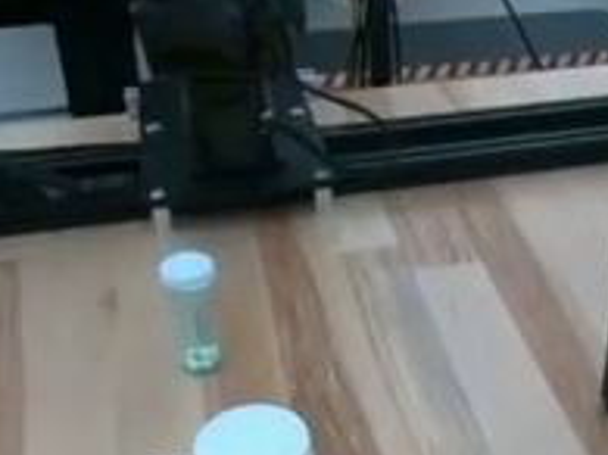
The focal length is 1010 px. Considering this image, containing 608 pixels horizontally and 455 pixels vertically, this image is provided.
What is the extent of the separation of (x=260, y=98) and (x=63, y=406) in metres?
0.251

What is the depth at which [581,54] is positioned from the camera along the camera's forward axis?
10.514ft

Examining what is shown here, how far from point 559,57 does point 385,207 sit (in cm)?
265.5

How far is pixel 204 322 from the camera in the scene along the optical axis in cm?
53.5

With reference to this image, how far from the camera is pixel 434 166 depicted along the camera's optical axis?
71.9cm

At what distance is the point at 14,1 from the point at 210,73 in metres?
0.442

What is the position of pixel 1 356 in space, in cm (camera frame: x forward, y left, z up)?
(57.3, 16.5, -7.3)

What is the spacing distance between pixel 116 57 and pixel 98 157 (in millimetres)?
352

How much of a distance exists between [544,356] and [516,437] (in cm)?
7.0

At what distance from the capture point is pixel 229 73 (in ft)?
2.183

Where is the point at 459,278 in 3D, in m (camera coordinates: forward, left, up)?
(0.608, -0.096, -0.032)

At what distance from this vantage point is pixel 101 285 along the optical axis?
0.633 meters

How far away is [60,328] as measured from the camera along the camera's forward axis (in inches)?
23.28

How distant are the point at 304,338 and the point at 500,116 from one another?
29.0cm

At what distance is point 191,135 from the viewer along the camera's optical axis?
0.696 m

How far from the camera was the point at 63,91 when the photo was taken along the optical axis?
44.63 inches

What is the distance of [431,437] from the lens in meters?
0.483

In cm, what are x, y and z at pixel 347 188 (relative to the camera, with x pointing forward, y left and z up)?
(71.5, -3.3, 2.6)
